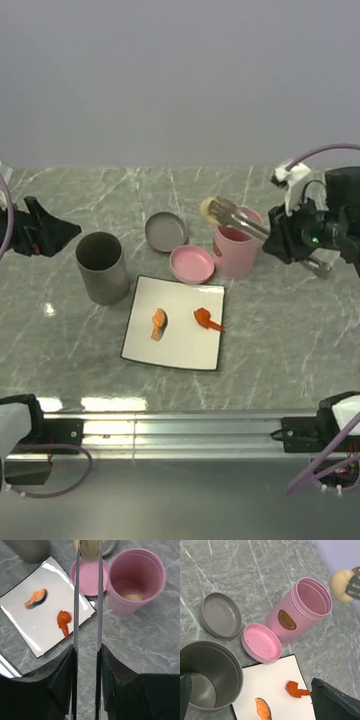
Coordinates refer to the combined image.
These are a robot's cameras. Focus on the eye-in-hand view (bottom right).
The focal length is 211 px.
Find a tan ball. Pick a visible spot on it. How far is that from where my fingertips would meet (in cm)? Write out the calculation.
Where the fingertips would meet: at (250, 681), depth ~ 14.9 cm
Tan ball: at (341, 581), depth ~ 34.1 cm
Forward = object depth - fingertip depth = 34.1 - 14.9 = 19.2 cm
Right of the fingertips ~ 14.1 cm
Down from the fingertips ~ -14.0 cm
Total distance = sqrt(forward**2 + right**2 + down**2) = sqrt(19.2**2 + 14.1**2 + (-14.0)**2) = 27.6 cm
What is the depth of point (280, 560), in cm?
73.7
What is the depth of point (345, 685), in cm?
64.4
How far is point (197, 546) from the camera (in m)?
0.587
